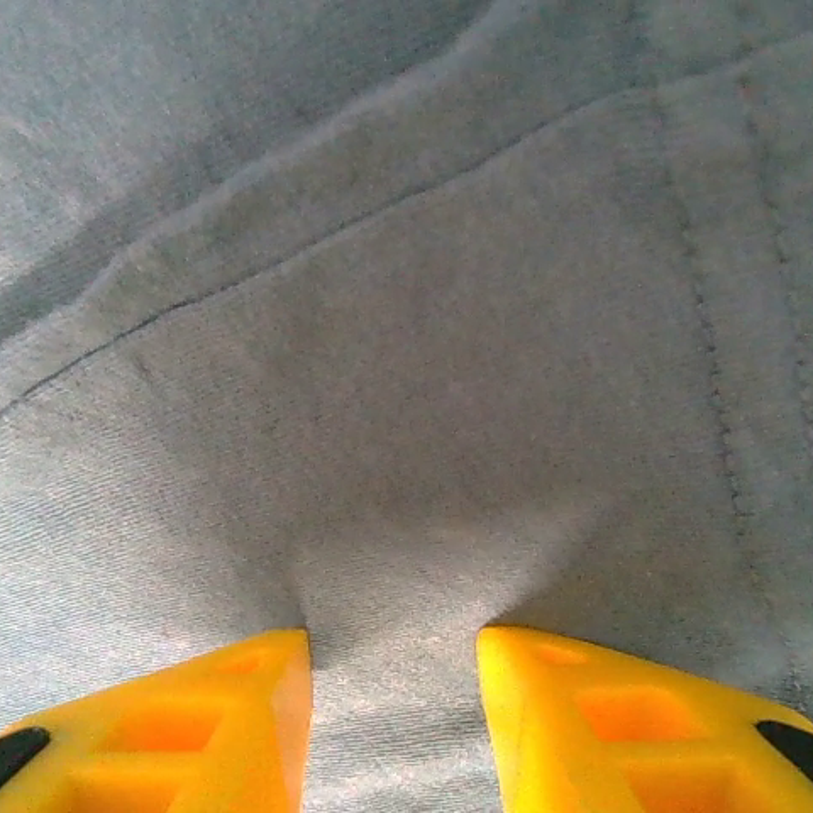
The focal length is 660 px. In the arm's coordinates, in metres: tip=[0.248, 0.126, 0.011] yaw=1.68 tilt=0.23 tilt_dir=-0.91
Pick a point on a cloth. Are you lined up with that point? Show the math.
Cloth: at (520, 309)
Where the gripper would land: (403, 645)
Gap right in the picture ≈ 0.013 m
Gap up in the picture ≈ 0.053 m
Picture right, in the arm's axes = (cos(yaw), sin(yaw)) = (cos(1.68), sin(1.68)) = (-0.109, 0.994)
Picture up, in the arm's axes = (-sin(yaw), cos(yaw)) = (-0.994, -0.109)
Move = gap right · picture right + gap up · picture up = 0.013 · (-0.109, 0.994) + 0.053 · (-0.994, -0.109) = (-0.054, 0.007) m
New position = tip + move = (0.248, 0.126) + (-0.054, 0.007) = (0.194, 0.133) m
Distance to move = √((-0.054)² + 0.007²) = 0.054 m
Lined up (within 0.02 m)? 0.054 ≥ 0.02, so no
